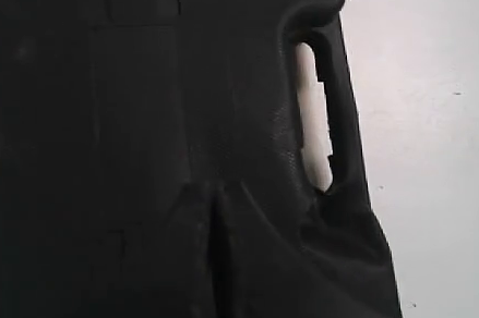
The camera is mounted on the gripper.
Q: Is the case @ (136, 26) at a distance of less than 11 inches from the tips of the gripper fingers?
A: yes
